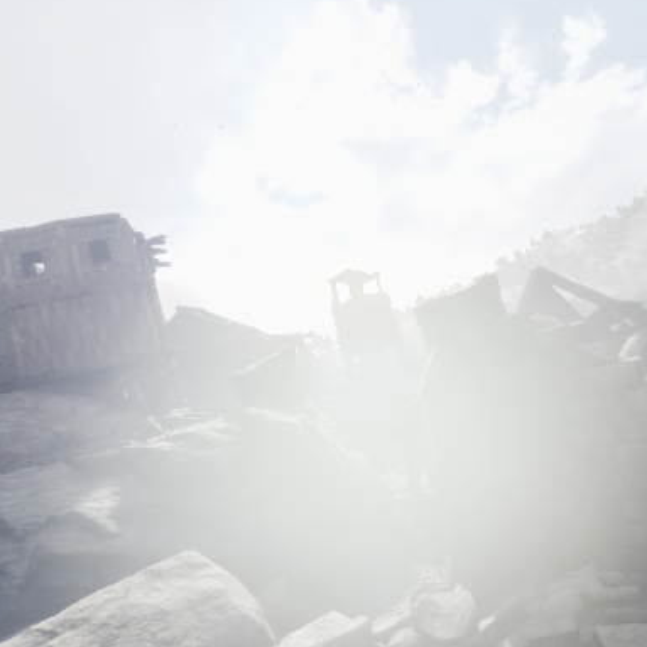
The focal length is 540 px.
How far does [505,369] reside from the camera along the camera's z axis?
9.53m

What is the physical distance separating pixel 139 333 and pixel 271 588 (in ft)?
40.2

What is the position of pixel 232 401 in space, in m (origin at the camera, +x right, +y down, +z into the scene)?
(-6.00, 5.29, 36.94)

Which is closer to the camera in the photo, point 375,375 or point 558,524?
point 558,524

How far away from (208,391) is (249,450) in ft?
76.7

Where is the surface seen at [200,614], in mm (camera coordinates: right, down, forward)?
(-1918, 4612, 8699)

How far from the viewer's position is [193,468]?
559 inches

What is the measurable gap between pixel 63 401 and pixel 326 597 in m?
12.0

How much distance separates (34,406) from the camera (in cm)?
1914

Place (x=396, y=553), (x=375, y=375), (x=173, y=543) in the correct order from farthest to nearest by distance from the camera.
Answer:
(x=375, y=375), (x=396, y=553), (x=173, y=543)

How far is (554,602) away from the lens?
23.4ft

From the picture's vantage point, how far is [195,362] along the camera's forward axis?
1474 inches

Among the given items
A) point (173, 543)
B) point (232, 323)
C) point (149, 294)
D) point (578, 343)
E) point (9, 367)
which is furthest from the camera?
point (232, 323)

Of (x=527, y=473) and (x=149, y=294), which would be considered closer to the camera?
(x=527, y=473)

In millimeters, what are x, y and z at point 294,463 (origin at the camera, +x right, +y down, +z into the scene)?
(-704, 3700, 14253)

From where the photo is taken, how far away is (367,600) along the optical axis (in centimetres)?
1238

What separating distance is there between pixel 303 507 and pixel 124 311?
451 inches

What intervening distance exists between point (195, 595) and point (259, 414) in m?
6.08

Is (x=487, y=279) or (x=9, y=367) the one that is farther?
(x=9, y=367)

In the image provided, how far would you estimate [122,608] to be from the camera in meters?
8.91

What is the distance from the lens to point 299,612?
11798 millimetres

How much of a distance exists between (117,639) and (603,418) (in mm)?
8183

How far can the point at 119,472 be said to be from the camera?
15.1m
